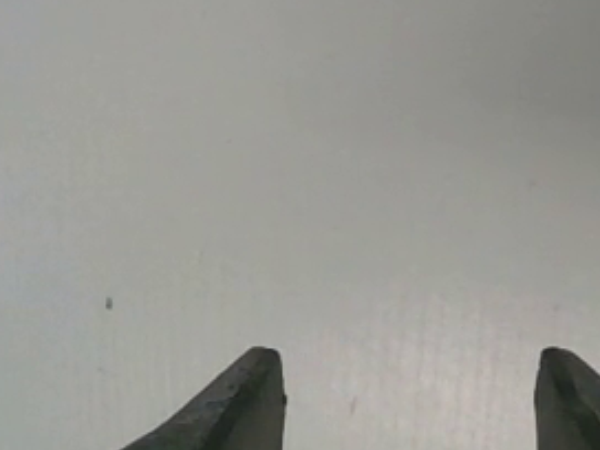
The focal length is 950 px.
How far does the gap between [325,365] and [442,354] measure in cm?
3.4

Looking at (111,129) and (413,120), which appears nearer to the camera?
(413,120)

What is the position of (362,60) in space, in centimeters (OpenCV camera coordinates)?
(1.5, -3.8, 21.9)

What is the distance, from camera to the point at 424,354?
0.223 m

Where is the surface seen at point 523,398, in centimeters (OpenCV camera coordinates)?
(5.1, 3.9, 21.0)

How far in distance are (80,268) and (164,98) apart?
61 millimetres

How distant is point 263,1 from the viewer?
0.760 feet

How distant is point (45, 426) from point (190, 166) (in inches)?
4.25

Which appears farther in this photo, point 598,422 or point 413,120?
point 413,120

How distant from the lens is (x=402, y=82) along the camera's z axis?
214 mm

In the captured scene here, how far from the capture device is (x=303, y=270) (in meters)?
0.240

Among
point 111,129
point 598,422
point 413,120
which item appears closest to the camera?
point 598,422

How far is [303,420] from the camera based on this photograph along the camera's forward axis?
249 millimetres

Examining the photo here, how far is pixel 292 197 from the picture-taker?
0.237 m

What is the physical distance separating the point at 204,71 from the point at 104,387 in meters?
0.102

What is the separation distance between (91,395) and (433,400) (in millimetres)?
116

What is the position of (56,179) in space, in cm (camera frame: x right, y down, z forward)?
(-6.9, -1.3, 28.4)

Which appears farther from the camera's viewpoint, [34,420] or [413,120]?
[34,420]

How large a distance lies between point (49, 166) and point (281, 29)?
0.299 ft

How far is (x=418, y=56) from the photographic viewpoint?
0.211 meters

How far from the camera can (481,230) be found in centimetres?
20.9

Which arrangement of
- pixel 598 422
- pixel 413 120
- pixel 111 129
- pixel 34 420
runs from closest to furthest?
pixel 598 422, pixel 413 120, pixel 111 129, pixel 34 420

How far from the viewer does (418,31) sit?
0.210 m
